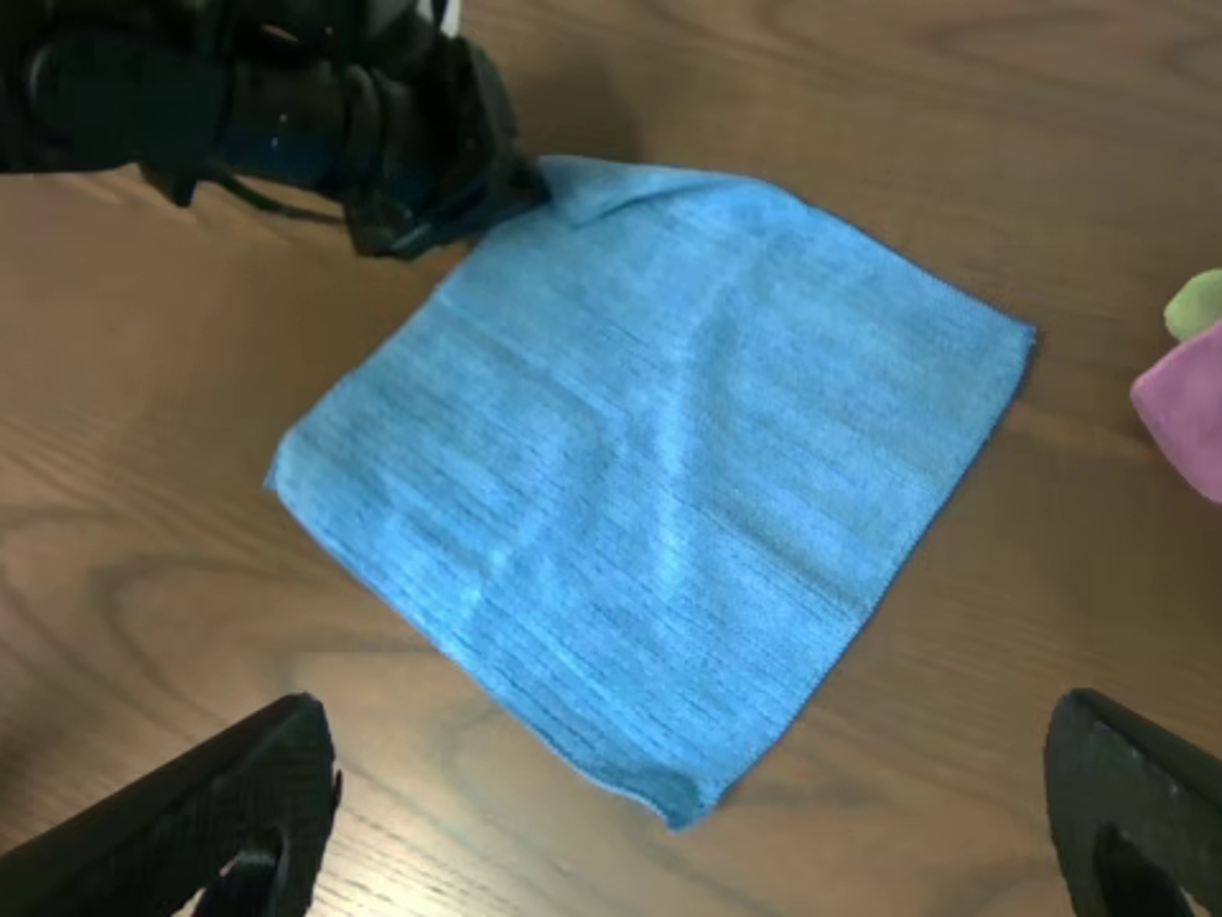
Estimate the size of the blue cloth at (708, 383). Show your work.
True size ≈ 30.4 cm
Opposite edges: (463, 666), (847, 224)
Size in pixels = sqrt((847 - 463)^2 + (666 - 224)^2) = 586 px
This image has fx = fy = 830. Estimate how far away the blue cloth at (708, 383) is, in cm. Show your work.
Distance from the camera = focal length * true size / size in pixels = 830 * 30.4 / 586 = 43.1 cm
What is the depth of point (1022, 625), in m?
0.370
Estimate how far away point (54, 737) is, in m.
0.405
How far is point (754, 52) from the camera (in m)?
0.506
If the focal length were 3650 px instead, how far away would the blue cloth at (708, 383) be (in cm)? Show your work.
Distance from the camera = focal length * true size / size in pixels = 3650 * 30.4 / 586 = 189.4 cm
